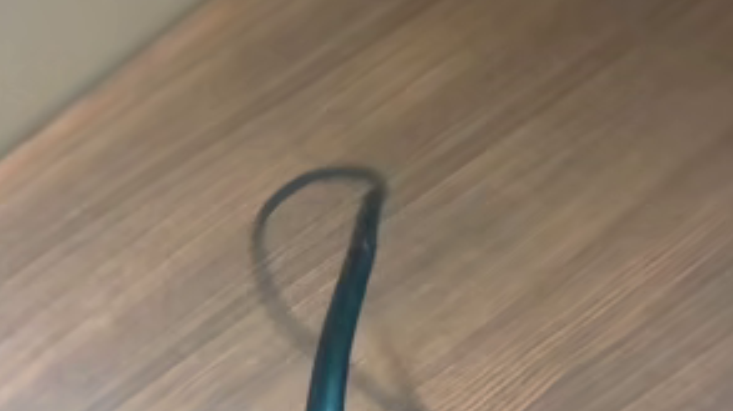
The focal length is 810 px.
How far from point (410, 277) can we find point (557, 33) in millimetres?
195

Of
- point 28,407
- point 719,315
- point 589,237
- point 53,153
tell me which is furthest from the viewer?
point 53,153

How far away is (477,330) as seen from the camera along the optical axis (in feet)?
1.585

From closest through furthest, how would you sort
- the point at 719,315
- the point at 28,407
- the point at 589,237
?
the point at 719,315
the point at 589,237
the point at 28,407

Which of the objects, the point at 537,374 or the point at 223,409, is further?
the point at 223,409

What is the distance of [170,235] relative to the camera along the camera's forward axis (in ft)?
1.818

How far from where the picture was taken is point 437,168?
529 millimetres

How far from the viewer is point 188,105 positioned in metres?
0.595

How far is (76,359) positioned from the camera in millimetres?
533

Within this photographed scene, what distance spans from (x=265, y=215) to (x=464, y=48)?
0.179 meters

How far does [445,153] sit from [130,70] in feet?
0.857

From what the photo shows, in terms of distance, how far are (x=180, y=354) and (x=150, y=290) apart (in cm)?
5.2

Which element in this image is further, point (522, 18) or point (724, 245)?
point (522, 18)

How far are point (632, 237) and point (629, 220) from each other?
0.036ft

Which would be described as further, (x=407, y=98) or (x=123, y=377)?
(x=407, y=98)

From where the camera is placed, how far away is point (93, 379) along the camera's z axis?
525mm

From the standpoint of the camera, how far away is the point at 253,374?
503mm

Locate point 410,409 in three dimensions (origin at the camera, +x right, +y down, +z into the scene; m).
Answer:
(0.024, 0.117, 0.473)

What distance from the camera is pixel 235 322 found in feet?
1.702

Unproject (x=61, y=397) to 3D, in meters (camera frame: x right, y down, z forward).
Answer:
(-0.201, 0.126, 0.525)

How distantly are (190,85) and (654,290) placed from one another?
35.1 centimetres

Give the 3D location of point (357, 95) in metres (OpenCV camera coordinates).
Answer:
(-0.007, -0.077, 0.565)

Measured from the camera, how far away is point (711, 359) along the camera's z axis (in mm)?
449
